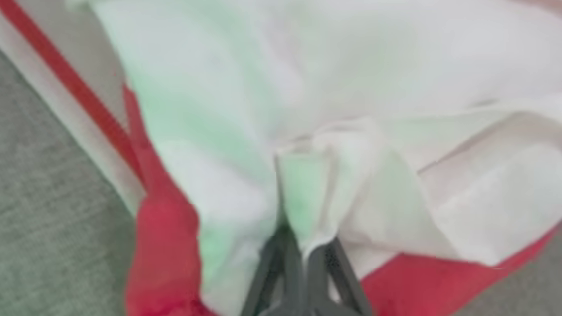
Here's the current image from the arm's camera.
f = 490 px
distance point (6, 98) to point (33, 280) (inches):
1.5
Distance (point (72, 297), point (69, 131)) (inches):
1.4
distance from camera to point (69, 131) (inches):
4.3
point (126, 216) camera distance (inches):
4.2
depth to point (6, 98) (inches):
4.2
